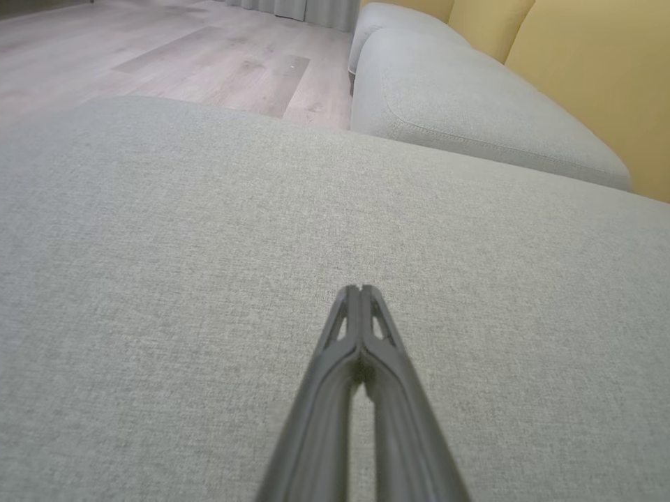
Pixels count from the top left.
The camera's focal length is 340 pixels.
[request] Distance from camera to pixel <56, 63> minus distance to pixel <483, 295>: what is it in millimetres? Just the number.
[reply] 1180
[request] Distance from camera to pixel <596, 117> minus distance to pixel <379, 189>: what is it in millimetres? Just the number.
[reply] 543
[request] Distance from camera to pixel <317, 242> minus distance to pixel <174, 399>: what is it in millimetres? Just the number.
[reply] 83
[request] What's the range from the camera to pixel <513, 321> in millimetres? Just the number.
[reply] 205
[request] What's the 3D distance pixel <379, 189> to pixel <596, 117> in millimetres? Just the number.
[reply] 894
[request] Not the pixel distance, the real one: how far is pixel <174, 399> from pixel <483, 295> in millimetres? Just the number.
[reply] 185
